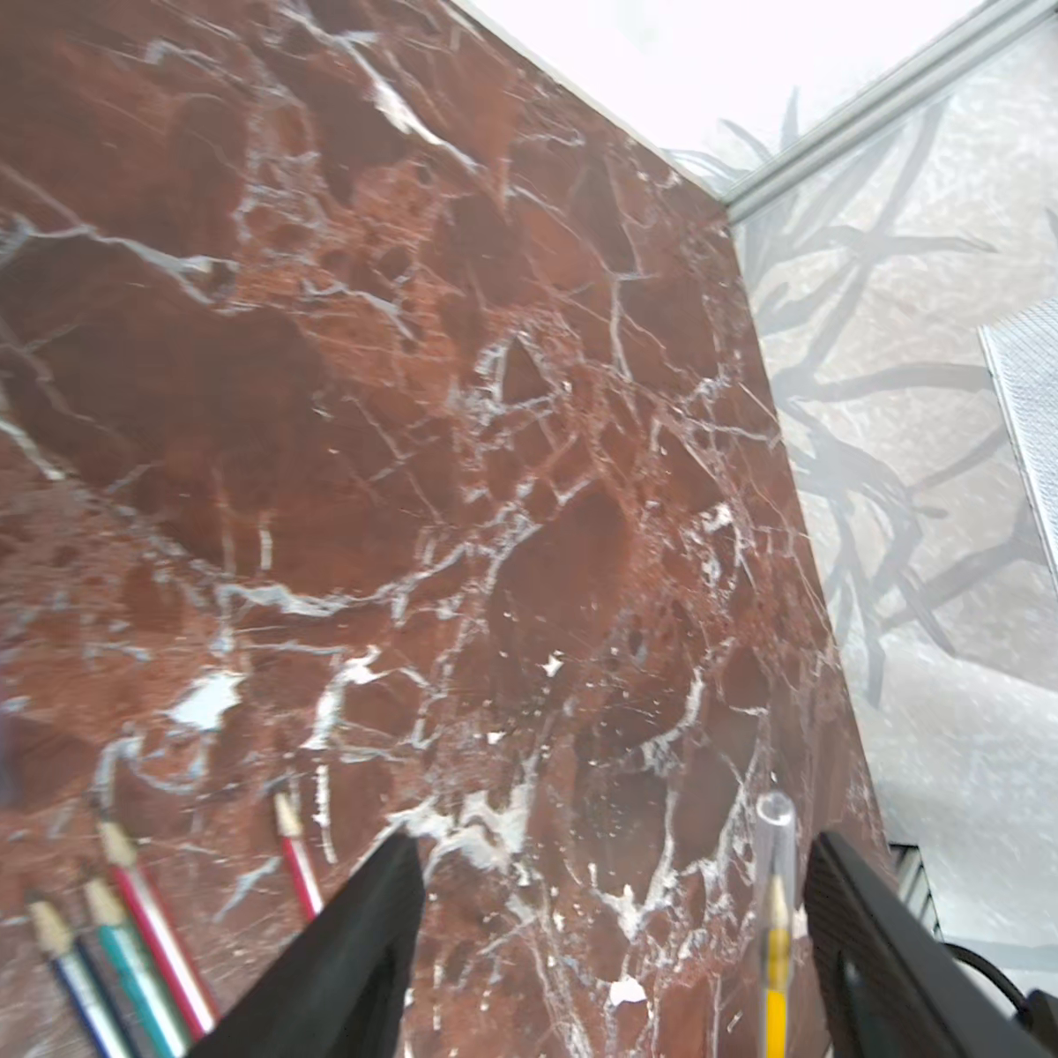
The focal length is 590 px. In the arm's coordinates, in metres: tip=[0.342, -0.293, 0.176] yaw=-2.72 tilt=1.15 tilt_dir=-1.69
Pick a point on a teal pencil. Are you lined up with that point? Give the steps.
Teal pencil: pixel (119, 942)
Going straight down, the gripper lands at: (229, 839)
Offset right in the picture ≈ -0.022 m
Offset up in the picture ≈ -0.023 m
Picture right, in the arm's axes = (cos(yaw), sin(yaw)) = (cos(-2.72), sin(-2.72)) = (-0.912, -0.409)
Picture up, in the arm's axes = (-sin(yaw), cos(yaw)) = (0.409, -0.912)
Move = offset right · picture right + offset up · picture up = -0.022 · (-0.912, -0.409) + (-0.023) · (0.409, -0.912) = (0.011, 0.030) m
Target = tip + move = (0.342, -0.293) + (0.011, 0.030) = (0.353, -0.263) m
Distance to move = √(0.011² + 0.030²) = 0.032 m
Lined up (within 0.02 m)? 0.032 ≥ 0.02, so no
